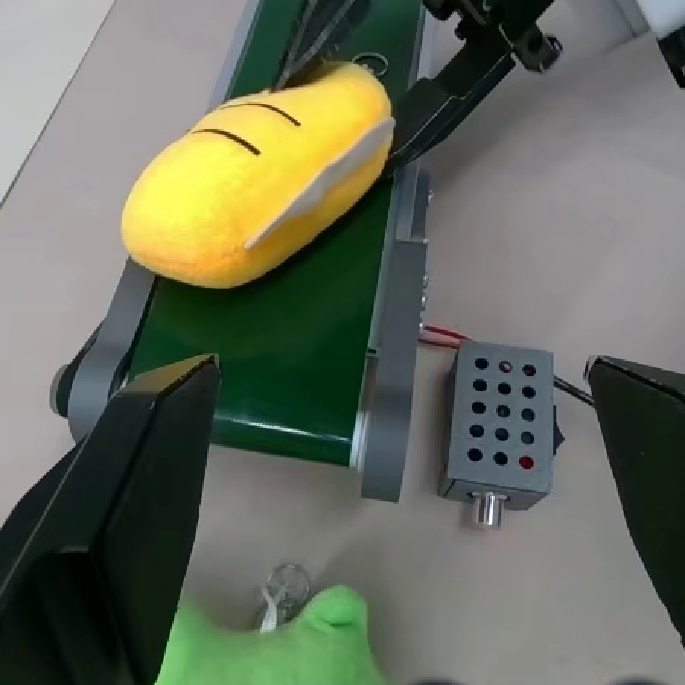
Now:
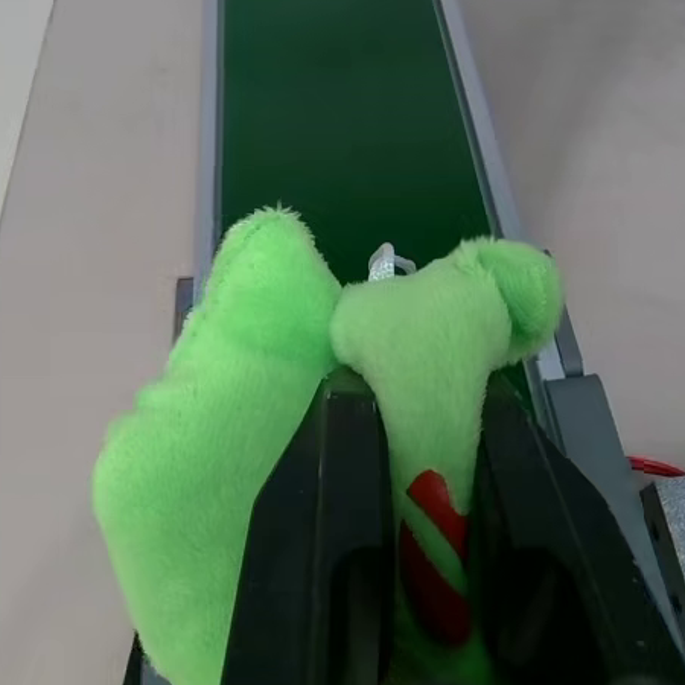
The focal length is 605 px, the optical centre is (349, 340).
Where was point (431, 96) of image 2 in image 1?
[397, 61]
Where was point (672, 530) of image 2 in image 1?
[458, 369]
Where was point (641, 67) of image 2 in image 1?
[581, 98]
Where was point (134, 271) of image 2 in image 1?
[164, 139]
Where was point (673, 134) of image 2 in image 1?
[583, 149]
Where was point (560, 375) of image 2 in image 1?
[408, 238]
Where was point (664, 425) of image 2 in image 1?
[494, 329]
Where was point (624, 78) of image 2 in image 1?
[566, 102]
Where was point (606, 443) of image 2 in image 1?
[416, 278]
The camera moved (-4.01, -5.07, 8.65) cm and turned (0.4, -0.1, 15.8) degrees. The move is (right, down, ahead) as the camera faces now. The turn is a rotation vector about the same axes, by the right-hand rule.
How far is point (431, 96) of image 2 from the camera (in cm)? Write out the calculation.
In image 1: (397, 61)
Lens distortion: small
With the camera's turn undone = (397, 61) rotated by (-0.4, 0.1, -15.8) degrees = (321, 63)
Shift in x = 321 − 431 = -110 px
Pixels from centre = 321 − 349 = -28 px
Depth = (focal length × move right − pixels from centre × move ahead) ÷ shift = (605 × (-4.01) − (-28) × 8.65) ÷ (-110) = (-2426.05 − (-242.2)) ÷ (-110) = -2183.85 ÷ (-110) = 19.9 cm
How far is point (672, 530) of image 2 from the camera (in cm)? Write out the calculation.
In image 1: (458, 369)
Lens distortion: small
With the camera's turn undone = (458, 369) rotated by (-0.4, 0.1, -15.8) degrees = (463, 342)
Shift in x = 463 − 672 = -209 px
Pixels from centre = 463 − 349 = 114 px
Depth = (focal length × move right − pixels from centre × move ahead) ÷ shift = (605 × (-4.01) − 114 × 8.65) ÷ (-209) = (-2426.05 − 986.1) ÷ (-209) = -3412.15 ÷ (-209) = 16.3 cm
